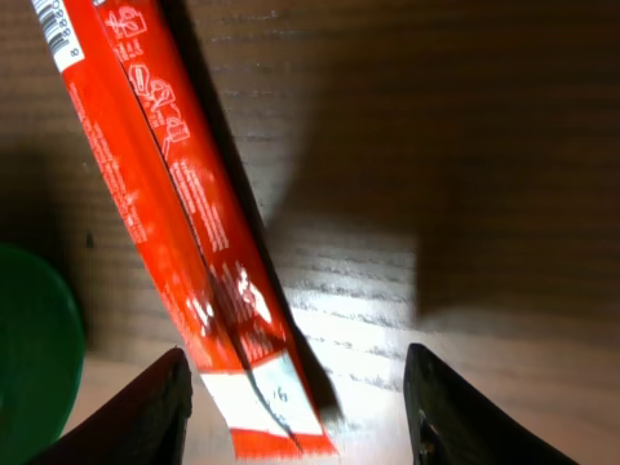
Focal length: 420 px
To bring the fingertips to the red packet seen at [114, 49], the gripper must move four centimetres left, seven centimetres up and two centimetres forward.
